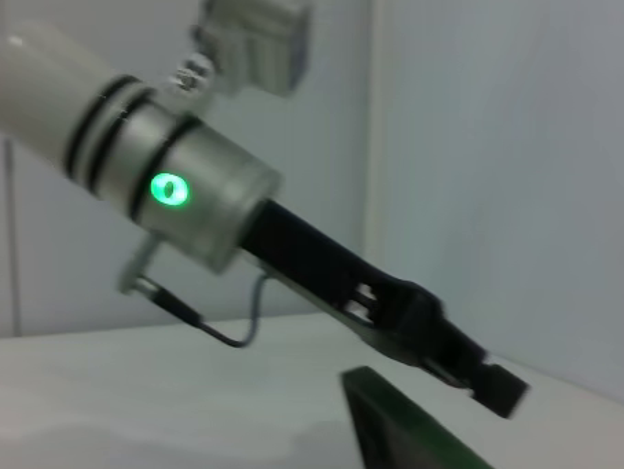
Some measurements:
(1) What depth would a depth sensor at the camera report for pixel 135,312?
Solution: 82.7 centimetres.
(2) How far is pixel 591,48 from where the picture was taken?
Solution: 65.4 centimetres.
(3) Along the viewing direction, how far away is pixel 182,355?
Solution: 74.4 centimetres.
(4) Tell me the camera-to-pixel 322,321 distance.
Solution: 90.7 centimetres.
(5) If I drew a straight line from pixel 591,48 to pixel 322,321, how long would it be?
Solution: 40.1 centimetres.
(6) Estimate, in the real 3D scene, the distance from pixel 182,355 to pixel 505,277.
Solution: 30.1 centimetres.
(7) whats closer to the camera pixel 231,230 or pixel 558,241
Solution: Pixel 231,230.
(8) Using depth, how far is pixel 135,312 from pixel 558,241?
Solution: 40.9 centimetres.
